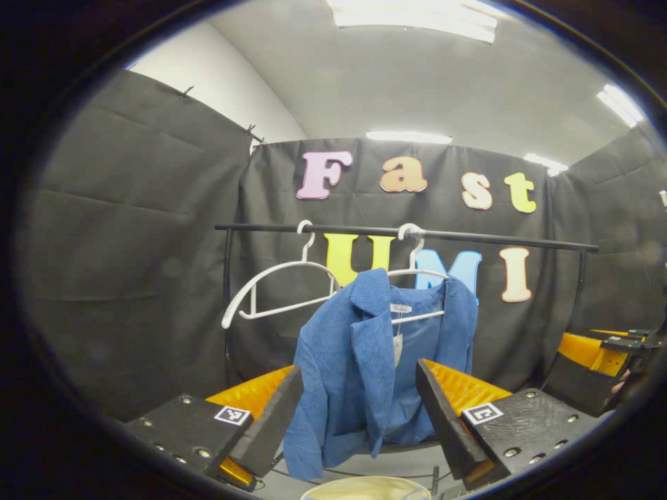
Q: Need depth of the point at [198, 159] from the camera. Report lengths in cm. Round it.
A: 95cm or so.
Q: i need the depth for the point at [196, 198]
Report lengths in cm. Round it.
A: It's 96cm away.
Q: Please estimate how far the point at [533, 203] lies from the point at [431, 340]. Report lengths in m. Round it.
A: It's about 0.93m.
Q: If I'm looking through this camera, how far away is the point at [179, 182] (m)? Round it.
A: That's 0.86m.
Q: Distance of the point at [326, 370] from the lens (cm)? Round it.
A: 31cm.
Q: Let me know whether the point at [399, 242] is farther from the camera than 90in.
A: no
